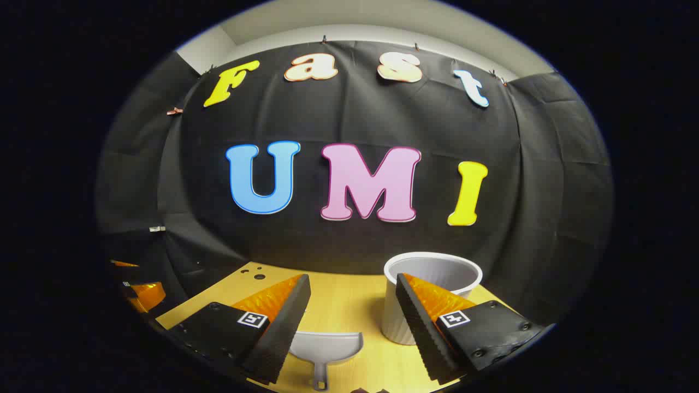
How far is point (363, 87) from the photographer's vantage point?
55.2cm

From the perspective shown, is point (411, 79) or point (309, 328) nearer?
point (309, 328)

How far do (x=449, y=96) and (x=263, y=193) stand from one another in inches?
35.75

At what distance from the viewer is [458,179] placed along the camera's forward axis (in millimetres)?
586

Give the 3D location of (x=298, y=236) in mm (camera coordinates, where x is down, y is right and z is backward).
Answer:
(158, -204, -656)

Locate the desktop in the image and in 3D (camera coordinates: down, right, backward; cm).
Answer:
(343, 305), at (39.7, -2.3, -48.3)

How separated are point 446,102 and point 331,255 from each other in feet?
2.868

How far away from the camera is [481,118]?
539 mm

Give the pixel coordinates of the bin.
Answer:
[399, 317]

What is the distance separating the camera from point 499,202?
594 mm

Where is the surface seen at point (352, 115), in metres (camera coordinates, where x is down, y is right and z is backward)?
(-0.355, 0.007, -0.569)

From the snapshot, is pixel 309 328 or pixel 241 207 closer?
pixel 309 328

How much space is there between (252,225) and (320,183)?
36.8 centimetres

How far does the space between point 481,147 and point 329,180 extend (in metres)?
0.665

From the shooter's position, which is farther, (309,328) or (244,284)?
(244,284)

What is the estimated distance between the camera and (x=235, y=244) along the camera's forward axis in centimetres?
67.3

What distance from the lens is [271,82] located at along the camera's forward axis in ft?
1.800

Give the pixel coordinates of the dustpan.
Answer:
[327,349]

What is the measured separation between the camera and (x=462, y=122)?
0.550m

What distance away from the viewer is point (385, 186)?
0.597m
